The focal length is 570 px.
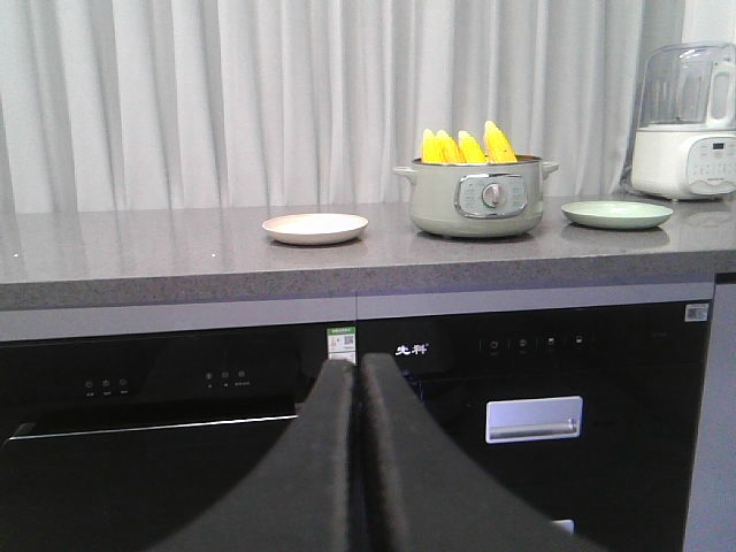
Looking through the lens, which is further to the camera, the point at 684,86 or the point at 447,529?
the point at 684,86

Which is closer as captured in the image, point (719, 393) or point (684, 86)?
point (719, 393)

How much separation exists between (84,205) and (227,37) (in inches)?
21.28

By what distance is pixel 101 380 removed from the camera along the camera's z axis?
2.822 ft

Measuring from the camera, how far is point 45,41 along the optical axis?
4.466 ft

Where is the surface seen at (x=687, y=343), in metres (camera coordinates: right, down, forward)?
(0.549, 0.151, 0.952)

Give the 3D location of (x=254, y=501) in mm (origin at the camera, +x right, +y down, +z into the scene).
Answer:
(-12, 30, 70)

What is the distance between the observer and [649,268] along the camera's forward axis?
90.1cm

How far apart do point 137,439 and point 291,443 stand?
0.892 meters

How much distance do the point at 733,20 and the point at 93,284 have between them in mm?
1607

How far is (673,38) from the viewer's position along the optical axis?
1.495 meters

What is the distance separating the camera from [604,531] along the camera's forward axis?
1028 mm

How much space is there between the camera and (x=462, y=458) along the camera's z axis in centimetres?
8.1

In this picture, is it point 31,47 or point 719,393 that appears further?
point 31,47

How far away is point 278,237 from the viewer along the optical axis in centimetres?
99.0

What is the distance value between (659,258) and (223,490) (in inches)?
30.53

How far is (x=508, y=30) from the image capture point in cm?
142.1
